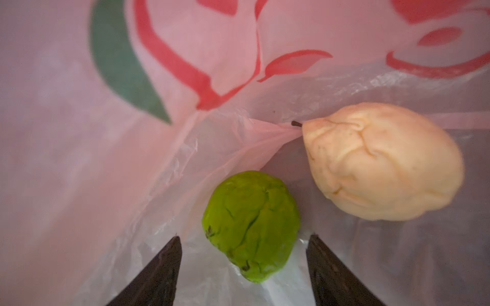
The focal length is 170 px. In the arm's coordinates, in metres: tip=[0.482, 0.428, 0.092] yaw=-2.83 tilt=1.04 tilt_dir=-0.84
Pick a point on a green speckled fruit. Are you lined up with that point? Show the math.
Green speckled fruit: at (250, 225)
Where the gripper would land if it went straight down: (258, 245)
Gap right in the image ≈ -0.003 m
Gap up in the image ≈ 0.011 m
Image right, in the arm's axes = (cos(yaw), sin(yaw)) = (cos(-2.83), sin(-2.83)) = (-0.952, -0.307)
Image up, in the arm's axes = (-sin(yaw), cos(yaw)) = (0.307, -0.952)
Move = gap right × image right + gap up × image up = -0.003 × (-0.952, -0.307) + 0.011 × (0.307, -0.952) = (0.006, -0.010) m
Target = tip + move = (0.482, 0.428) + (0.006, -0.010) = (0.488, 0.418) m
Length of the move = √(0.006² + (-0.010)²) = 0.012 m
Lined up (within 0.02 m)? 0.012 < 0.02, so yes
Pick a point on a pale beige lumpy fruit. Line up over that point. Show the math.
Pale beige lumpy fruit: at (381, 161)
Where the gripper would land if it went straight down: (258, 245)
Gap right in the image ≈ 0.074 m
Gap up in the image ≈ 0.038 m
Image right, in the arm's axes = (cos(yaw), sin(yaw)) = (cos(-2.83), sin(-2.83)) = (-0.952, -0.307)
Image up, in the arm's axes = (-sin(yaw), cos(yaw)) = (0.307, -0.952)
Move = gap right × image right + gap up × image up = 0.074 × (-0.952, -0.307) + 0.038 × (0.307, -0.952) = (-0.059, -0.059) m
Target = tip + move = (0.482, 0.428) + (-0.059, -0.059) = (0.423, 0.369) m
Length of the move = √((-0.059)² + (-0.059)²) = 0.083 m
Lined up before moving (within 0.02 m)? 0.083 ≥ 0.02, so no
